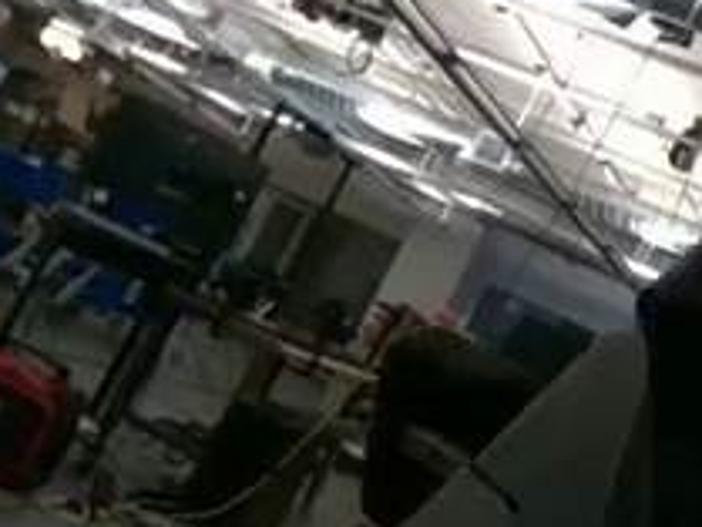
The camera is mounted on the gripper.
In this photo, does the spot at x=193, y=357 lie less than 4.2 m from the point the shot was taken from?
No.

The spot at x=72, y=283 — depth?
About 5.55 m.

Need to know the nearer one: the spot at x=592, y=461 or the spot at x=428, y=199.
The spot at x=592, y=461.

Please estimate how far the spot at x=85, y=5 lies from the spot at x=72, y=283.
About 1.53 m.

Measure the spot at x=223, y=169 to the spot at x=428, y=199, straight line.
About 1.11 m.

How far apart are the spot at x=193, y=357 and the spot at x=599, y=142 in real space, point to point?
About 2.31 m.

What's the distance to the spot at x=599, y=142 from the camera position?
About 5.65 m.

